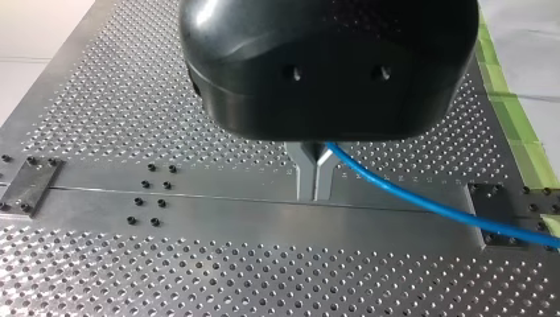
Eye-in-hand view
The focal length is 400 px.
Input: Which is nearer in depth, pixel (160, 160) or pixel (101, 285)? Answer in a sentence.
Output: Pretty sure it's pixel (101, 285).
Input: Camera distance of pixel (116, 217) in centimeters? Answer in a sentence.
Output: The camera is 52.1 centimetres from pixel (116, 217).
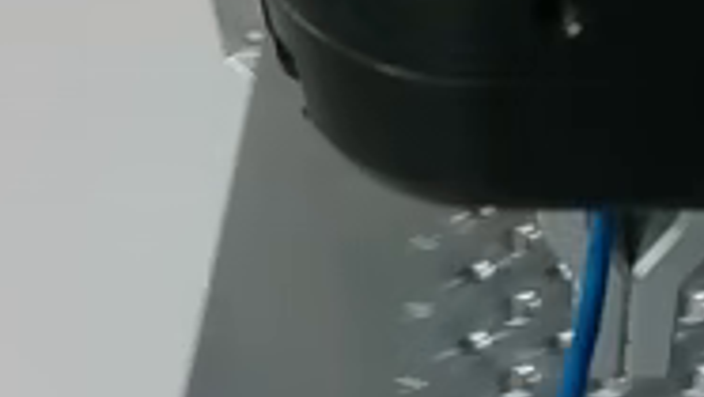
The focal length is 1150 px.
Input: Which is nearer in depth, pixel (505, 387) or pixel (247, 28)? Answer in a sentence.
Output: Pretty sure it's pixel (505, 387).
Input: Camera distance of pixel (58, 13) in centimeters? Answer in a sentence.
Output: The camera is 39.8 centimetres from pixel (58, 13).
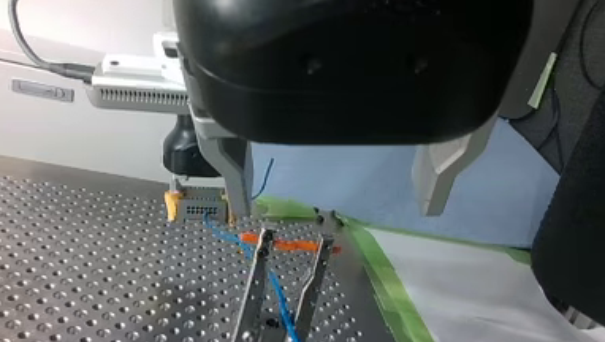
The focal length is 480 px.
Input: Which is nearer in depth, pixel (84, 255) or pixel (551, 154)? Answer in a sentence.
Output: Pretty sure it's pixel (84, 255).
Input: Camera distance of pixel (323, 225) in centimeters? Answer in a sentence.
Output: The camera is 64.9 centimetres from pixel (323, 225).
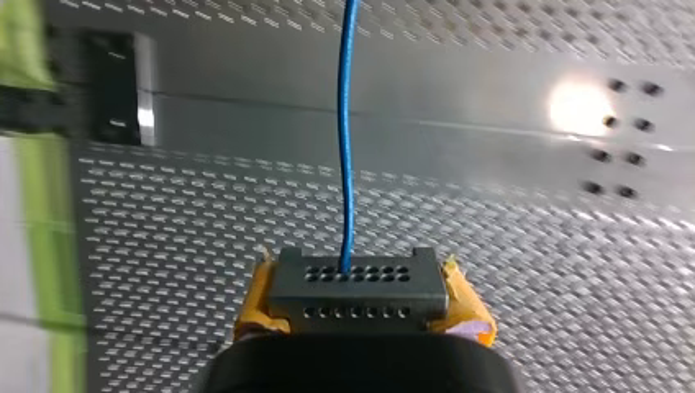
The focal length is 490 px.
Input: Which is nearer in depth, pixel (669, 194) or pixel (169, 302)? Answer in a sentence.
Output: Pretty sure it's pixel (669, 194).
Input: Camera distance of pixel (297, 51) in centimeters? Answer in a sentence.
Output: The camera is 43.5 centimetres from pixel (297, 51).
